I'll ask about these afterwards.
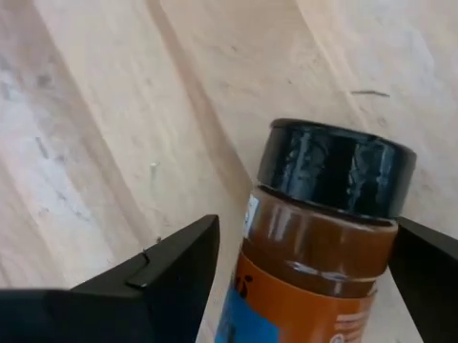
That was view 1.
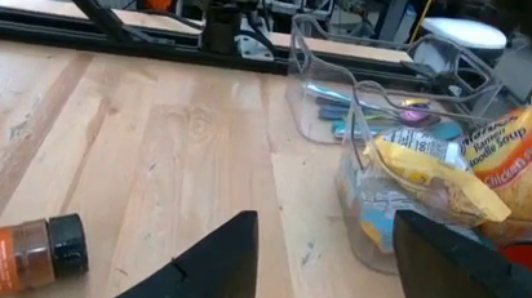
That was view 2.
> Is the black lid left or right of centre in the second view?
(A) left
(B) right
(A)
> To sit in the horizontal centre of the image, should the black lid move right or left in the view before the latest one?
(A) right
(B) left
(B)
